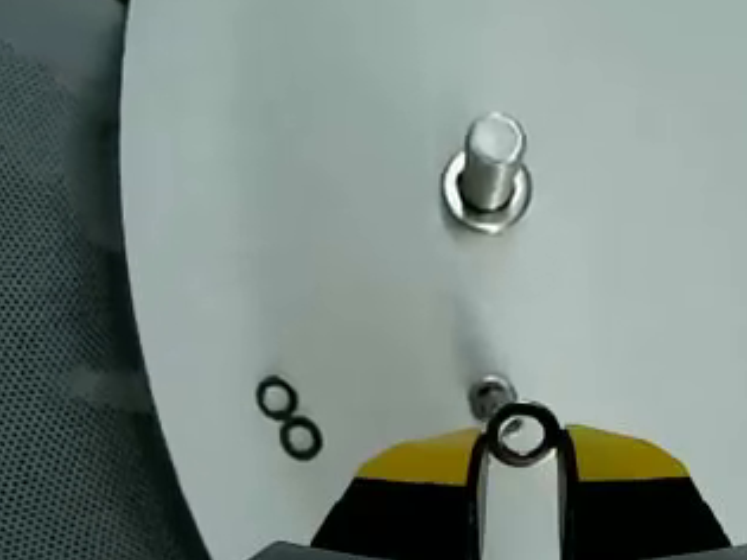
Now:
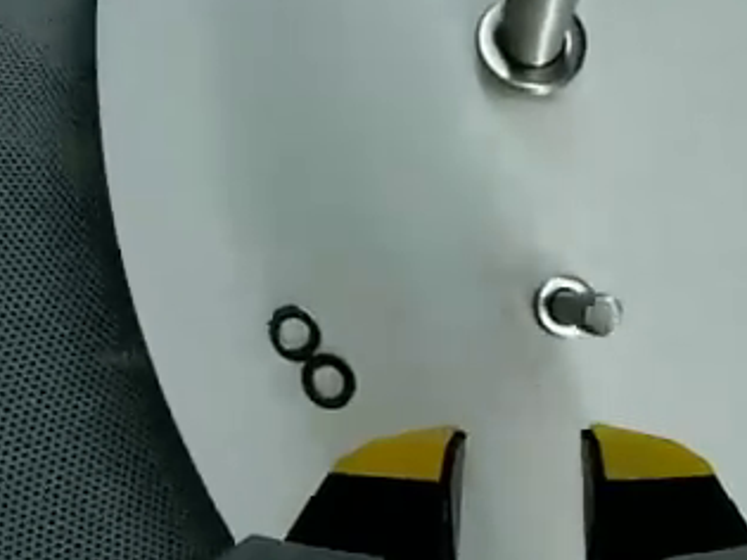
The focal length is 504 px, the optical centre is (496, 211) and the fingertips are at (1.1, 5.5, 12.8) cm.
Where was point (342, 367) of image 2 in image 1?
[313, 428]
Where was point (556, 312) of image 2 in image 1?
[485, 405]
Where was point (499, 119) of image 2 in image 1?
[455, 248]
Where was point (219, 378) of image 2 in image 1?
[212, 424]
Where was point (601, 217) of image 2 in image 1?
[535, 335]
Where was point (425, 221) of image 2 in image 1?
[391, 321]
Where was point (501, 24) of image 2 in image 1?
[462, 174]
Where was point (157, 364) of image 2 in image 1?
[155, 401]
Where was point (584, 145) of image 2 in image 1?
[526, 275]
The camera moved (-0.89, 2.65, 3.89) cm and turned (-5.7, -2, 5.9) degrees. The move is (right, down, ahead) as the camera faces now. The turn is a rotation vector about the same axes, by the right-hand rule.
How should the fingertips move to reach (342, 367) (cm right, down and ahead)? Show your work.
Match in image 1: (313, 428)
Lens distortion: too large to triangulate
Depth by eye: about 16.1 cm
Right of the camera: about -5.3 cm
Down from the camera: about 5.4 cm
From the fingertips = (right, down, depth) - fingertips = (-5.3, 5.4, 16.1) - (1.1, 5.5, 12.8) = (-6.4, -0.1, 3.3) cm
Would closing now pinch that exact spot? no
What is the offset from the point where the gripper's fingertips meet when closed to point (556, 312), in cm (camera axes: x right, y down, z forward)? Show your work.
Match in image 1: (485, 405)
Lens distortion: too large to triangulate
Depth by eye: about 15.9 cm
Right of the camera = (x - centre x) * depth / focal length = (556 - 496) * 15.9 / 504 = 1.9 cm
Down from the camera = (y - centre y) * depth / focal length = (312 - 211) * 15.9 / 504 = 3.2 cm
From the fingertips = (right, down, depth) - fingertips = (1.9, 3.2, 15.9) - (1.1, 5.5, 12.8) = (0.8, -2.3, 3.1) cm
Would closing now pinch that exact spot? no
